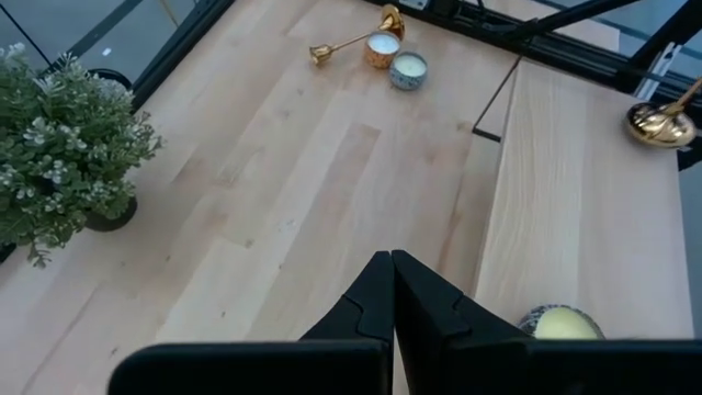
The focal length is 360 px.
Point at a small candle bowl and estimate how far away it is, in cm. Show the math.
Pixel: (408, 67)
Edges: (389, 71), (427, 71)
Size in pixels = 427 - 389 = 38 px
Physical size ≈ 6.2 cm
Depth = focal length · physical size / size in pixels = 360 · 6.2 / 38 = 58.7 cm
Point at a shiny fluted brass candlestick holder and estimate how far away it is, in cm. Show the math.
Pixel: (659, 124)
Edges: (664, 104), (681, 146)
Size in pixels = √((681 - 664)² + (146 - 104)²) = 45 px
Physical size ≈ 5.3 cm
Depth = focal length · physical size / size in pixels = 360 · 5.3 / 45 = 42.4 cm
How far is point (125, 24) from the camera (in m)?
1.72
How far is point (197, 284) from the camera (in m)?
0.43
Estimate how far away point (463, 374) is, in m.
0.05
